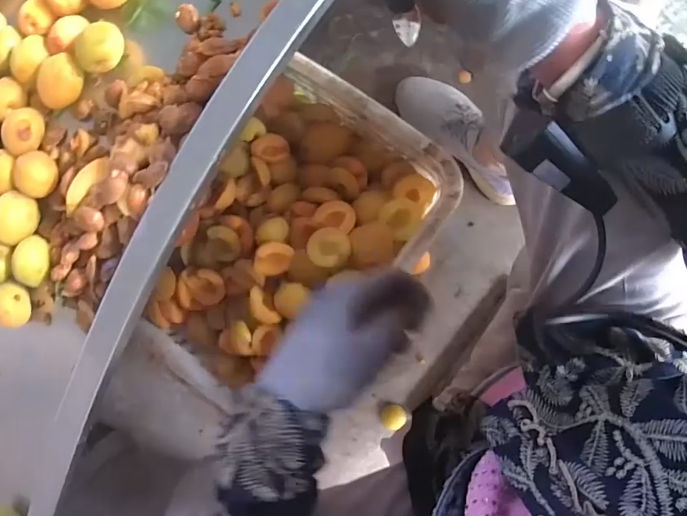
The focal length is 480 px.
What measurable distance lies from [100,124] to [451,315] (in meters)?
0.57

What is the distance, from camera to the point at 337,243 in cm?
47.4

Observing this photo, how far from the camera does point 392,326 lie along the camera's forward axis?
308 mm

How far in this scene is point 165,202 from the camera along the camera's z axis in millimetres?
301

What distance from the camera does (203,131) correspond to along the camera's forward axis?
0.981 ft

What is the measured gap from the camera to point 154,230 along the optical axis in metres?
0.30

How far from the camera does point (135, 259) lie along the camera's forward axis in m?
0.30

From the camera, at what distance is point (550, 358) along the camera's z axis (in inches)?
13.26

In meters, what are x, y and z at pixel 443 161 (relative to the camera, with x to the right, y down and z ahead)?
(0.097, -0.095, 0.459)

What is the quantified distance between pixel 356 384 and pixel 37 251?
0.28 metres

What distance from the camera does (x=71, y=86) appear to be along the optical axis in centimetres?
33.7

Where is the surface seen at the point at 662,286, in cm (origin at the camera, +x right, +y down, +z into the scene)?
(23.9, 1.8, 30.3)

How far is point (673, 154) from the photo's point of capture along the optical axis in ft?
0.63

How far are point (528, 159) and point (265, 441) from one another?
21.4cm

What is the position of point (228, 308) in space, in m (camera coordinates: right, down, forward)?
(-0.133, 0.057, 0.541)
